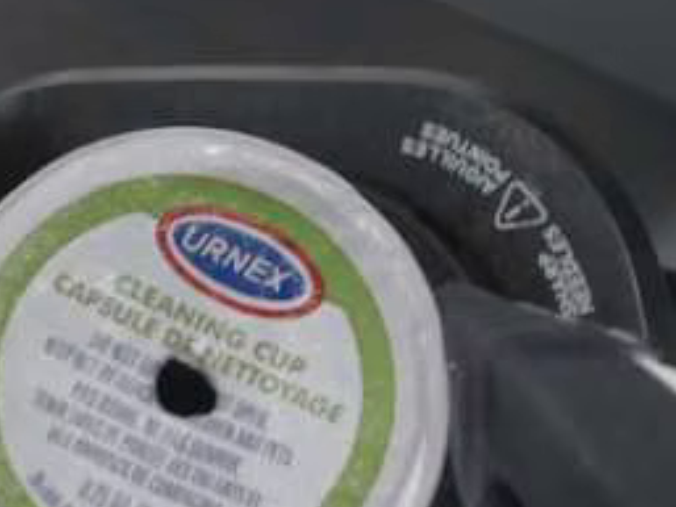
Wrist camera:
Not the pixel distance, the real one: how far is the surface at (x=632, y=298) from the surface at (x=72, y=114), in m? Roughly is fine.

0.08 m.

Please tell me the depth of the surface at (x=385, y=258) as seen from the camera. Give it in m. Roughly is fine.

0.13 m.

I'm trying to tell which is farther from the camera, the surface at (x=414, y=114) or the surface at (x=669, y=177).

The surface at (x=669, y=177).

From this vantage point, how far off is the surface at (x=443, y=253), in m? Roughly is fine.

0.21 m.

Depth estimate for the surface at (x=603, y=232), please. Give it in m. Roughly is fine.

0.20 m.

